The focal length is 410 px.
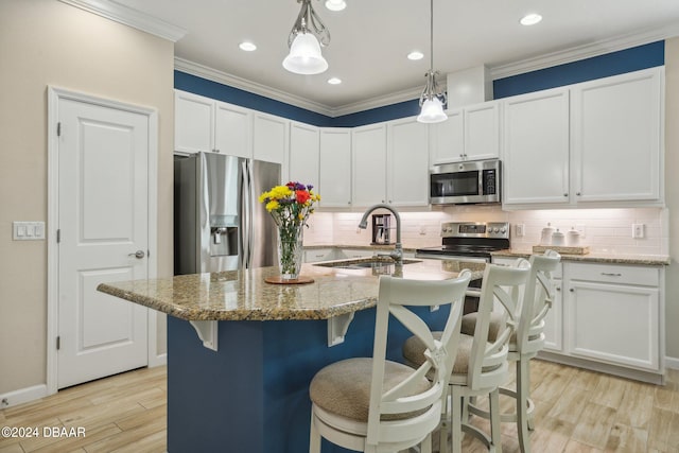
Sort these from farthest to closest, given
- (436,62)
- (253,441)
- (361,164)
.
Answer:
1. (361,164)
2. (436,62)
3. (253,441)

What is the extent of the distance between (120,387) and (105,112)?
204 centimetres

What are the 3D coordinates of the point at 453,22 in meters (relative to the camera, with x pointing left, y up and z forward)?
(-0.94, 1.67, 3.34)

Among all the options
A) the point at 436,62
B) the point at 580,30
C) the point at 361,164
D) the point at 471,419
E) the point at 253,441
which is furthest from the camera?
the point at 361,164

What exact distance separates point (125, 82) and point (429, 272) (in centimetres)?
275

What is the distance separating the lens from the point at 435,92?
2.65 m

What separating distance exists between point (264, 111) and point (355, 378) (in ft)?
13.6

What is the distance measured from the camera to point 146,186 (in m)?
3.31

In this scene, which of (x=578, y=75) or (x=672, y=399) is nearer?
(x=672, y=399)

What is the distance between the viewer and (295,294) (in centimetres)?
153

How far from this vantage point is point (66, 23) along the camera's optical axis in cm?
290

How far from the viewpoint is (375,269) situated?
7.82 feet

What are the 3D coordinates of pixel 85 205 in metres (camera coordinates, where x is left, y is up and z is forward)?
(1.87, 0.16, 2.99)

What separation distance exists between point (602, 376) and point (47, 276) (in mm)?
4182

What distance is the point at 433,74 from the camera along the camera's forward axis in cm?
259

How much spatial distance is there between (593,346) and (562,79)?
2.49 m

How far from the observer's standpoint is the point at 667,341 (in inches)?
132

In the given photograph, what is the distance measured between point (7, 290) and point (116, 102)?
1.51 metres

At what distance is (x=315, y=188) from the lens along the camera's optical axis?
5098 mm

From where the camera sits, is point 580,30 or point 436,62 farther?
point 436,62

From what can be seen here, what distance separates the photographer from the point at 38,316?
278 centimetres

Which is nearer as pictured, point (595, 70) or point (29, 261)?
point (29, 261)

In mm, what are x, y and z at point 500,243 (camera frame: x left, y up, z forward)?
(-1661, -175, 4207)
